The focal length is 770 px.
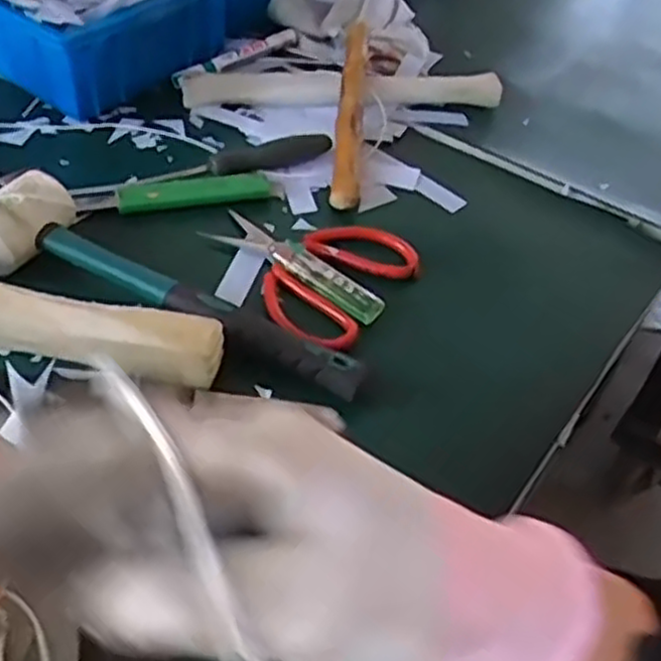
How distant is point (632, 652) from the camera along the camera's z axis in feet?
0.798

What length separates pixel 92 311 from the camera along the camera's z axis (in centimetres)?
45.7

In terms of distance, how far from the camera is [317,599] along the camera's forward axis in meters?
0.185

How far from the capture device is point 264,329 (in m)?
0.482

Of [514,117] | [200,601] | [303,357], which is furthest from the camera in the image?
[514,117]

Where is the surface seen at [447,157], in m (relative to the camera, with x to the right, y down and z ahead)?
(0.101, -0.149, 0.664)

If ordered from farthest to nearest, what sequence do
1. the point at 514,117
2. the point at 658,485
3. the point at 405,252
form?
the point at 658,485, the point at 514,117, the point at 405,252

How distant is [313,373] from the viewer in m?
0.474

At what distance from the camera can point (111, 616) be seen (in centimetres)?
18.2

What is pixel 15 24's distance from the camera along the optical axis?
1.991ft

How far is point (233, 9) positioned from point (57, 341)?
42.6 cm

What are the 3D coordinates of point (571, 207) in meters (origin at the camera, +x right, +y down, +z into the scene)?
(0.197, -0.101, 0.631)

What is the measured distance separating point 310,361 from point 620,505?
0.993m

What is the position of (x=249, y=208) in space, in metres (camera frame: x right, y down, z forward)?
(-0.063, -0.095, 0.595)

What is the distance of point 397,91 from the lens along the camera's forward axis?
2.284ft

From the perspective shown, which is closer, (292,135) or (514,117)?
(292,135)

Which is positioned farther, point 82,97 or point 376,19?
point 376,19

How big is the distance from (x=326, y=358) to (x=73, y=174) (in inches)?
10.98

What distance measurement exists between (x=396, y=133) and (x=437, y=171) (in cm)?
5.8

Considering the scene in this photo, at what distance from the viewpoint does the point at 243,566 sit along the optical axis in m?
0.187

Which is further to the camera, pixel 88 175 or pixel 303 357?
pixel 88 175

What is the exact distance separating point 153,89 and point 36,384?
36.4 centimetres

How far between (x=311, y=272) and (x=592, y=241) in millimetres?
245
